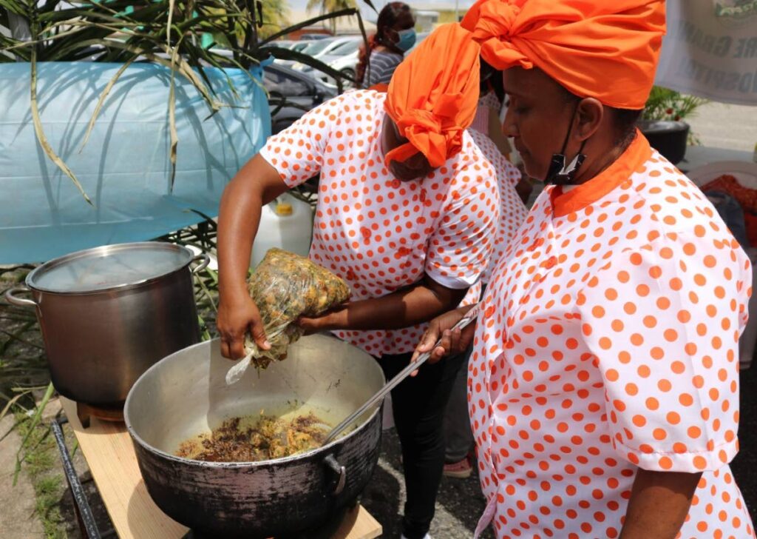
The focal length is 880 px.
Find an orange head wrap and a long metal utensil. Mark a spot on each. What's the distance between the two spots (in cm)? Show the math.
Orange head wrap: at (435, 95), depth ≈ 183.6 cm
Long metal utensil: at (398, 379), depth ≈ 172.2 cm
Difference in the image plane ≈ 58.3 cm
Depth difference = 183.6 - 172.2 = 11.4 cm
Distance = √(difference in the image plane² + depth difference²) = √(58.3² + 11.4²) = 59.4 cm
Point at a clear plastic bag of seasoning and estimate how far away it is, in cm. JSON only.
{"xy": [288, 300], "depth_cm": 186.5}
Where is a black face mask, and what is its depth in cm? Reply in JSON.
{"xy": [560, 160], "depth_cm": 147.8}
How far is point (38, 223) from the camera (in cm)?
239.3
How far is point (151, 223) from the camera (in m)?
2.565
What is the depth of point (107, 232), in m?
2.518
